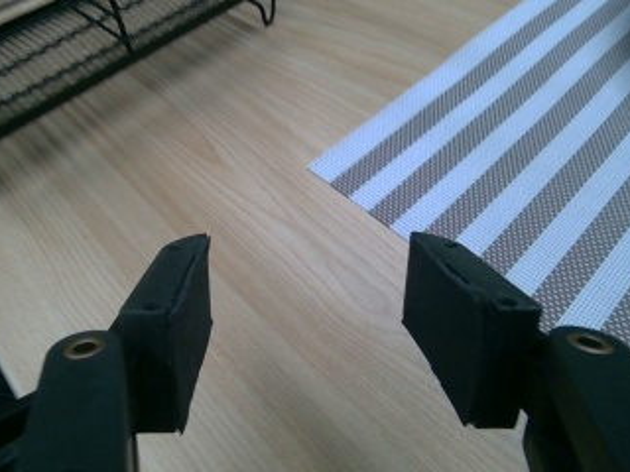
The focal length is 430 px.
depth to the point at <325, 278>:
16.8 centimeters
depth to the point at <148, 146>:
20.8 centimeters
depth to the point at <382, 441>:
13.6 centimeters
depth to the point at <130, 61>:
20.0 centimeters
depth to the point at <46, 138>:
21.1 centimeters
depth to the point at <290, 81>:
23.6 centimeters
